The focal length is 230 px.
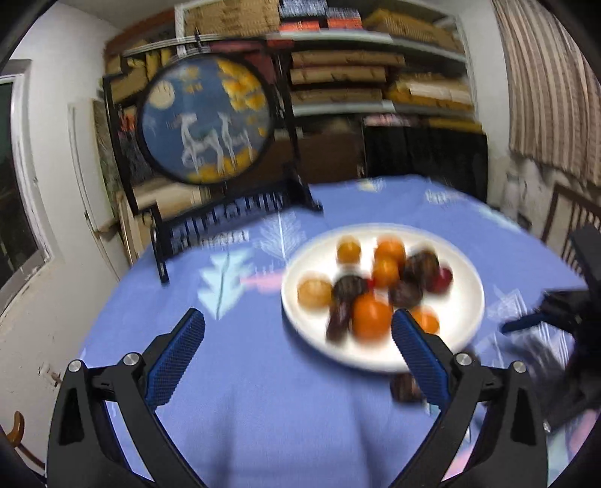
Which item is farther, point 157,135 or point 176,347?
point 157,135

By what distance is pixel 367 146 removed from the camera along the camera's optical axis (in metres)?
1.106

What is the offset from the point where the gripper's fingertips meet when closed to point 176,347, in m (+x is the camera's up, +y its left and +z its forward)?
(-0.006, 0.049, -0.052)

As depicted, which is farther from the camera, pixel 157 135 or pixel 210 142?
pixel 210 142

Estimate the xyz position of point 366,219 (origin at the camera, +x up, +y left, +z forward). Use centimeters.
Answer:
(6.0, -15.1, 48.8)

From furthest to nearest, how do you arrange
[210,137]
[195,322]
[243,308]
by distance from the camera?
1. [210,137]
2. [243,308]
3. [195,322]

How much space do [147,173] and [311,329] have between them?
135.6cm

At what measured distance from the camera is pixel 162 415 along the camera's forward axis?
0.515 feet

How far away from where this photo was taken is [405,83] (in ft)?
3.384

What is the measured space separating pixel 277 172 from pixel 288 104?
74.0 cm

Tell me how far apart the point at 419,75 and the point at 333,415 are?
5.830ft

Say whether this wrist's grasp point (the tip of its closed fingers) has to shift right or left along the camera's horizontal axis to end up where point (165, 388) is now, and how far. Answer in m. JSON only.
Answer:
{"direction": "left", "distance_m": 0.048}

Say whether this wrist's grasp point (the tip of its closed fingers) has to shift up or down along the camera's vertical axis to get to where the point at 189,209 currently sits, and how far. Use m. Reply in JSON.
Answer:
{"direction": "up", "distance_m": 0.111}

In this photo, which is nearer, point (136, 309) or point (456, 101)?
point (136, 309)

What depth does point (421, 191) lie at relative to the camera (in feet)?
1.937

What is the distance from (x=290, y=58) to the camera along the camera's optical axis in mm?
1005

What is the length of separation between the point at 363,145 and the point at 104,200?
5.205 feet

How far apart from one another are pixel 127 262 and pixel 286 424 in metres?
1.570

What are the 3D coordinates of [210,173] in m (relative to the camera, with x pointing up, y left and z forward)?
(0.150, 0.178, 0.433)

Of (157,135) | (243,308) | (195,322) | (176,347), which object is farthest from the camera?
(157,135)

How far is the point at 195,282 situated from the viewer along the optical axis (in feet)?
1.183

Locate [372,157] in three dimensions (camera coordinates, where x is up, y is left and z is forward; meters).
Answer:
(0.480, -0.402, 1.137)

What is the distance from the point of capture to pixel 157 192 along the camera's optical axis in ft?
3.672

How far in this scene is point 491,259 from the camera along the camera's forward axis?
294 mm

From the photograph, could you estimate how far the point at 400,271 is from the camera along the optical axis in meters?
0.270

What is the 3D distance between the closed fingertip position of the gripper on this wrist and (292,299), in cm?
13.6

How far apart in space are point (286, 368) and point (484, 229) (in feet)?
1.515
